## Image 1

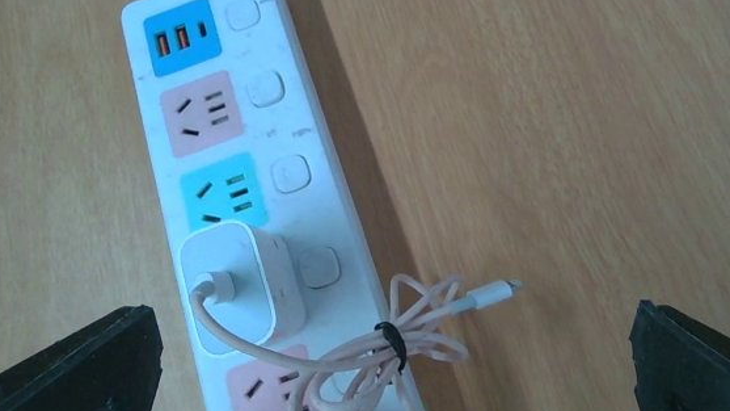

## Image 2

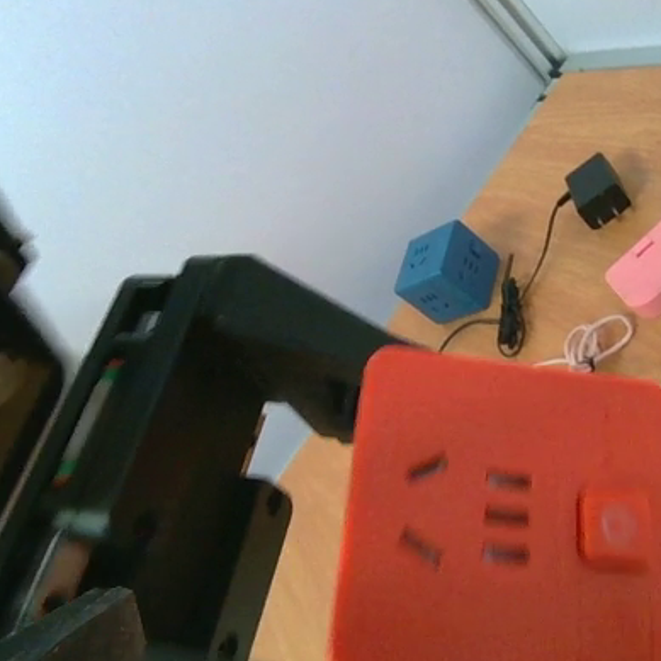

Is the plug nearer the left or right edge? right
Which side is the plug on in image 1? left
